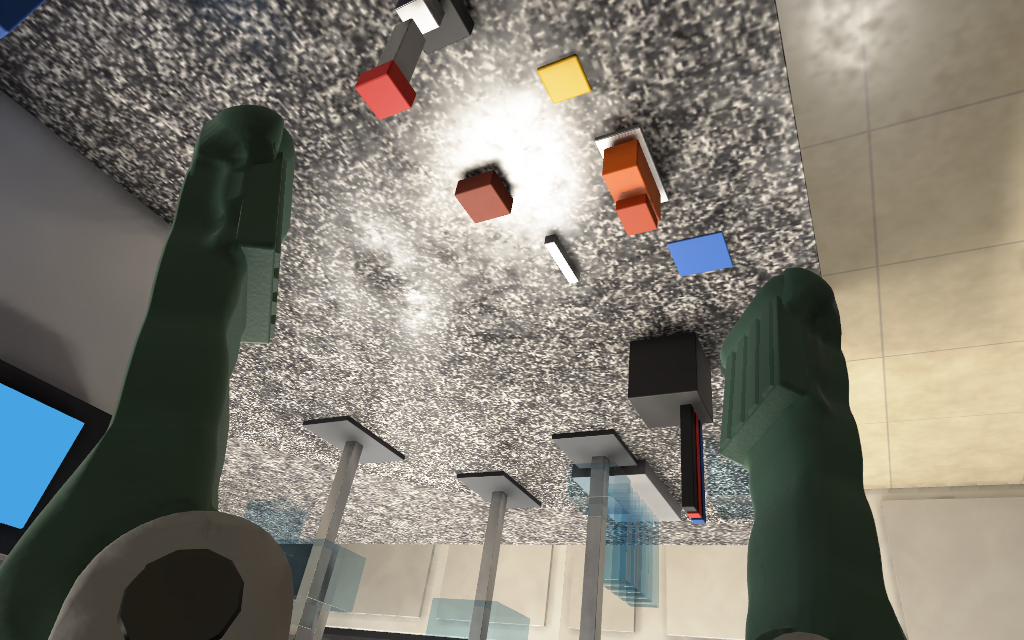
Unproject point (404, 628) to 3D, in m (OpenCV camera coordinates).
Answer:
(-0.780, 2.237, 4.433)

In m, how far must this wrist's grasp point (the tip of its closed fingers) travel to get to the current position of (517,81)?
0.647

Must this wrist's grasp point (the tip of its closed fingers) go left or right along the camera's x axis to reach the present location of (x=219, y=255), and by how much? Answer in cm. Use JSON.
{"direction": "left", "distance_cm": 4.7}

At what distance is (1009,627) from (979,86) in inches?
108.99

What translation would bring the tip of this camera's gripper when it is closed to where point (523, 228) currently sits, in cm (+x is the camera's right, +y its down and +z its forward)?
(1.3, -12.3, 79.2)

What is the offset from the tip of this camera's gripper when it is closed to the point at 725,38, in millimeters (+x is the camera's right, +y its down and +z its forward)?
(222, -282, 513)

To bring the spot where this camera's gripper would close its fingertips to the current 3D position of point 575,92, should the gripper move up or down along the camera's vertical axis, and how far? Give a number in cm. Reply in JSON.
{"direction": "up", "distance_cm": 25.1}

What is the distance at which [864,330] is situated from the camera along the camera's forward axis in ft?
7.863

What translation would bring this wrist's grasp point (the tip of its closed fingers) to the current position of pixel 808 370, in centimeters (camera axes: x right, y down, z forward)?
(5.0, 2.5, -2.4)

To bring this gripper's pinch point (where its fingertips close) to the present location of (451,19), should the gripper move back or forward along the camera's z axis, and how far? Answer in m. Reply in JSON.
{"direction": "forward", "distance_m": 0.512}

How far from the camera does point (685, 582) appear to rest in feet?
12.182

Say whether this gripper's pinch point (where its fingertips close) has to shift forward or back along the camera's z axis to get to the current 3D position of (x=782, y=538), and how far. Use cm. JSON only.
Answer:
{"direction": "back", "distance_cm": 4.6}

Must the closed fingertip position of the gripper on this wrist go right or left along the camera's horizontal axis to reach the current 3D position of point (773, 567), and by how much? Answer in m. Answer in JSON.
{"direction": "right", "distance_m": 0.034}

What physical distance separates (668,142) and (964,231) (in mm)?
1696

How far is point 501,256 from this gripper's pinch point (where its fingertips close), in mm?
857

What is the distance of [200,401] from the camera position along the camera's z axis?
71mm

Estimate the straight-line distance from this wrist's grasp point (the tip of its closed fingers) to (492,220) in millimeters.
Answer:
799

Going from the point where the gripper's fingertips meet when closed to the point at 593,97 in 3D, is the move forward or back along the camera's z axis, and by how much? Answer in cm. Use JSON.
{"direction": "forward", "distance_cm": 59.3}

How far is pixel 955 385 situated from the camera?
261.1cm

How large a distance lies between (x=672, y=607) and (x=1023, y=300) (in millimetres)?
2496
